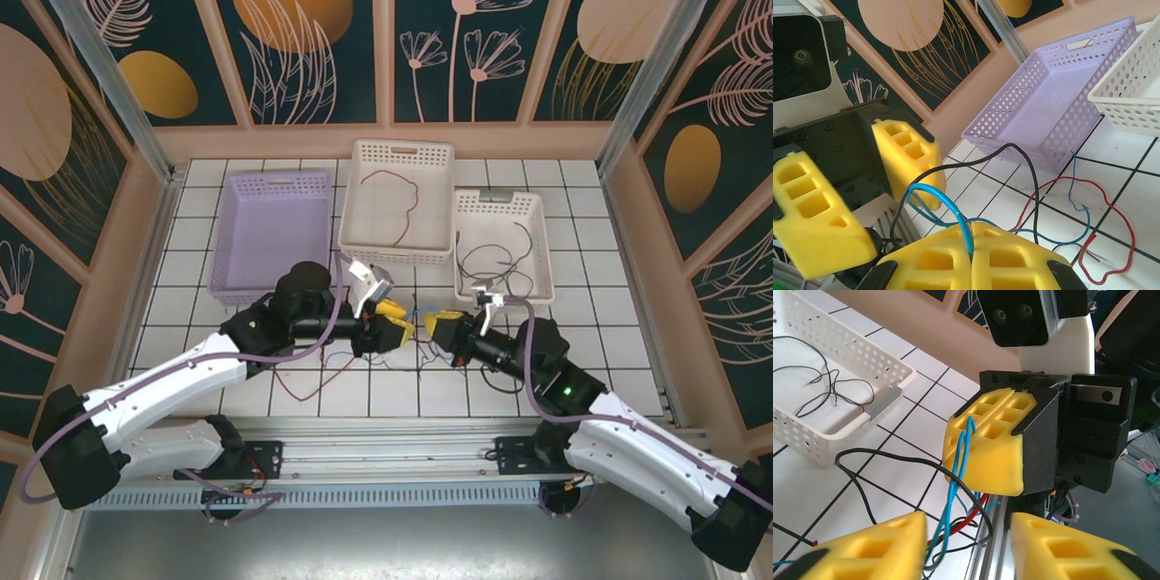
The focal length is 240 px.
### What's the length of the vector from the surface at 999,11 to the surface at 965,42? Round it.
Roughly 0.16m.

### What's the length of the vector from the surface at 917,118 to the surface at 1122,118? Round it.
Roughly 0.57m.

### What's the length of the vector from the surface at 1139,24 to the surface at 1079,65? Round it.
Roughly 0.16m.

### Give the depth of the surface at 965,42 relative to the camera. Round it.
Roughly 0.81m.

